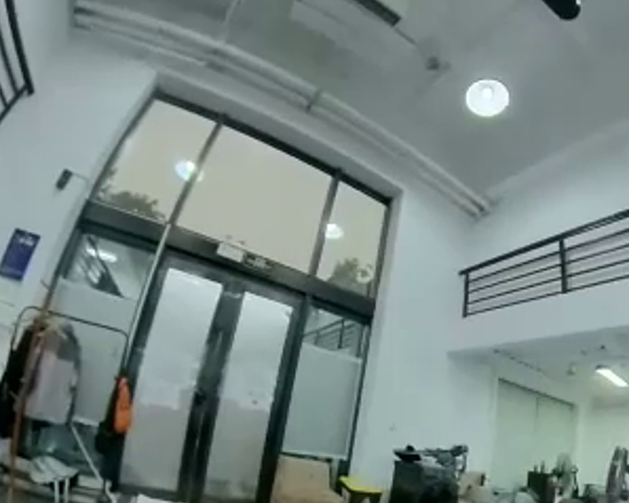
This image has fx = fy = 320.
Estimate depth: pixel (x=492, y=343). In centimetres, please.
From where the picture was taken, pixel (x=492, y=343) is about 327 centimetres away.

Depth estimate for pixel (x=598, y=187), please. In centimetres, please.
Along the camera's viewing axis, pixel (x=598, y=187) is 299 centimetres out.

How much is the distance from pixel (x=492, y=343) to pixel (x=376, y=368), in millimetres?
Pixel (x=492, y=343) and pixel (x=376, y=368) are 1438 millimetres apart.

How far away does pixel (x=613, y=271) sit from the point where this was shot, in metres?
The camera is separated from pixel (x=613, y=271) by 2.42 metres.

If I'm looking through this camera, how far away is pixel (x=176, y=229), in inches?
The camera is separated from pixel (x=176, y=229) by 131 inches.

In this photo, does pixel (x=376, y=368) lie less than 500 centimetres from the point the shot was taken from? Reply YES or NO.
YES

